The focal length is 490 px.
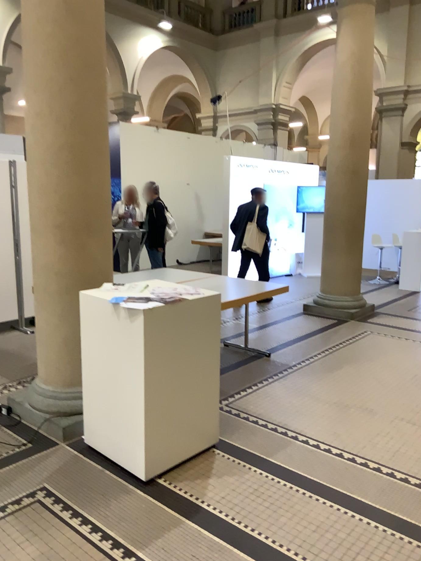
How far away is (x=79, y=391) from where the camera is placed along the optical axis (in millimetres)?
3328

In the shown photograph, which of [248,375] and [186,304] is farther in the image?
[248,375]

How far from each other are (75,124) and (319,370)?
2.90m

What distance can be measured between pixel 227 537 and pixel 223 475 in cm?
53

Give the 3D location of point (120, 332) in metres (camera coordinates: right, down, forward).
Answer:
(-0.49, 0.28, 2.63)

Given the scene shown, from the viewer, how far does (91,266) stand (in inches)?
128

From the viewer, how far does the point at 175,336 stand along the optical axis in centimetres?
269

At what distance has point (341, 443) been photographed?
123 inches

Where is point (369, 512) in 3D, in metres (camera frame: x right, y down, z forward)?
(0.80, 1.17, 2.45)

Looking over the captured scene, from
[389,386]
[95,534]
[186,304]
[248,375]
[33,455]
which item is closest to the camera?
[95,534]

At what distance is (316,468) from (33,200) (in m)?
2.42

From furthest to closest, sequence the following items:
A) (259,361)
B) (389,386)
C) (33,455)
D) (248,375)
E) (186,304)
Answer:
1. (259,361)
2. (248,375)
3. (389,386)
4. (33,455)
5. (186,304)

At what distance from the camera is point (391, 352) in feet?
15.9

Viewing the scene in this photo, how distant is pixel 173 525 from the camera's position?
2.33m

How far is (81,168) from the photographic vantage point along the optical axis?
10.2 feet

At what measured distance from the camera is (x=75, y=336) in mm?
3285

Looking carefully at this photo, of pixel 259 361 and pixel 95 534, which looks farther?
pixel 259 361

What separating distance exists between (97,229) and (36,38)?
121 centimetres

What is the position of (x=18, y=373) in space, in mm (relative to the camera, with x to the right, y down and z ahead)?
(-1644, 792, 4148)

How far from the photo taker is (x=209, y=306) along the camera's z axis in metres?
2.89

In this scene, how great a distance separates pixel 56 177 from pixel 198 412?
1.70 metres

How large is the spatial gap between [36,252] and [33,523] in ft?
5.40

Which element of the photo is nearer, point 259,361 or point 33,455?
point 33,455
